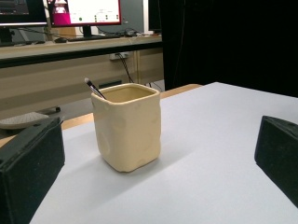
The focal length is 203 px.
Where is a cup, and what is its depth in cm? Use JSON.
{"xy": [126, 126], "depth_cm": 26.1}
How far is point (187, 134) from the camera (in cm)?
38.7
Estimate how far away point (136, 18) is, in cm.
286.6
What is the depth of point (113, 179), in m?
0.283
